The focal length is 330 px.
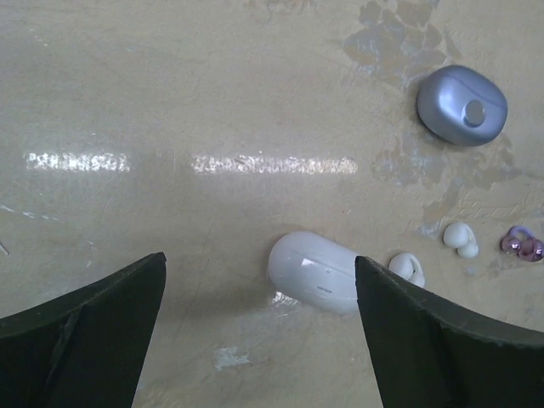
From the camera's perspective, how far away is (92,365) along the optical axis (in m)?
0.08

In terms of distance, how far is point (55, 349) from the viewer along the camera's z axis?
2.64 inches

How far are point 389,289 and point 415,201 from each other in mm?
141

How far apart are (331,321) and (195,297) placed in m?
0.09

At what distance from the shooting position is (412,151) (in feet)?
0.76

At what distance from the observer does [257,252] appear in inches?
7.95

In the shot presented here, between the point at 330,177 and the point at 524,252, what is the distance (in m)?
0.17

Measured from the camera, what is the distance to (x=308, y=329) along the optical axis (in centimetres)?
21.0

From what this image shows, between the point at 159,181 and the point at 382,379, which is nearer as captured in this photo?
the point at 382,379

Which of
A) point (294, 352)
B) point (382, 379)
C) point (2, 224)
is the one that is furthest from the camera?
point (294, 352)

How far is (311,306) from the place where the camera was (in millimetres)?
211

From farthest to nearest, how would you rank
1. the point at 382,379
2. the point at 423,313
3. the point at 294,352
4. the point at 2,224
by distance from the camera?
the point at 294,352, the point at 2,224, the point at 382,379, the point at 423,313

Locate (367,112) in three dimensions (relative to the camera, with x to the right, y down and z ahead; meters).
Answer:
(0.061, -0.064, 0.224)

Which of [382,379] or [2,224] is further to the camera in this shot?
[2,224]

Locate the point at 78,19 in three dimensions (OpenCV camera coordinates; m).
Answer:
(-0.108, -0.101, 0.178)

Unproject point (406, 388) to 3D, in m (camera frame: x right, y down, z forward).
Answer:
(0.037, 0.052, 0.093)

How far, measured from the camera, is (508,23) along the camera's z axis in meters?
0.26

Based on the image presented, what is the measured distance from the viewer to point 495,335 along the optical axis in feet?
0.22

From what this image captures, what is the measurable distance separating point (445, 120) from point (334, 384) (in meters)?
0.19

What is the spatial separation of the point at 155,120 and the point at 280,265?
0.356ft

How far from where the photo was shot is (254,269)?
201 millimetres

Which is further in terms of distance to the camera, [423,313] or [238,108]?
[238,108]
